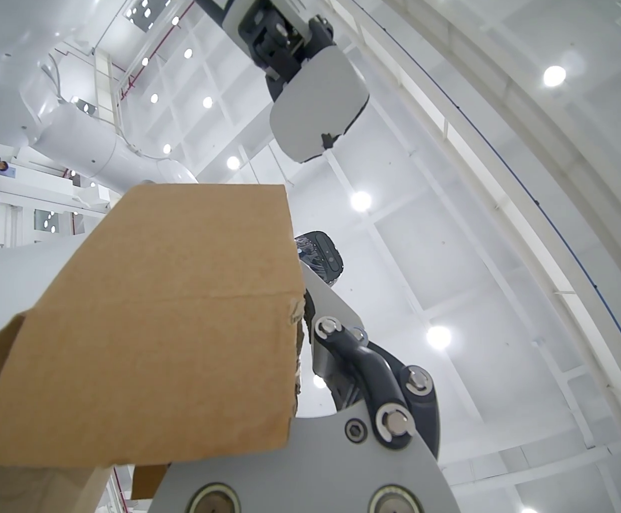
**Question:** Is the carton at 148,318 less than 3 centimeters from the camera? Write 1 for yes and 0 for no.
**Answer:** 0

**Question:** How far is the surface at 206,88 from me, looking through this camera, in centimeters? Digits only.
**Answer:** 635

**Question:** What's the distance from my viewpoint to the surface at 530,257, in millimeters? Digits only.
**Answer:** 3844

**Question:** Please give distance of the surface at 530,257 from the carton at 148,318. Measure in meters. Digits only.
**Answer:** 5.28

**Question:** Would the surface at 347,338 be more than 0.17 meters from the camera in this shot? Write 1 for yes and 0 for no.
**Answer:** 0

